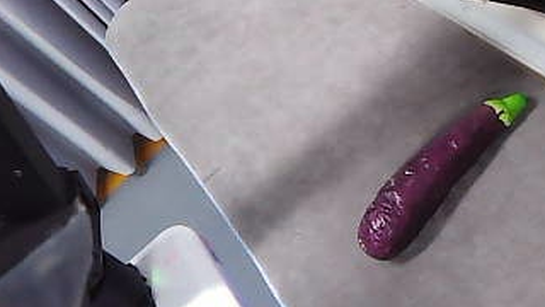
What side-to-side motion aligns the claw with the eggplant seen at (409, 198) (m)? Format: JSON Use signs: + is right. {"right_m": 0.034}
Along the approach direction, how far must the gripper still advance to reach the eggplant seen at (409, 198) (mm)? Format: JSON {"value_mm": 369}
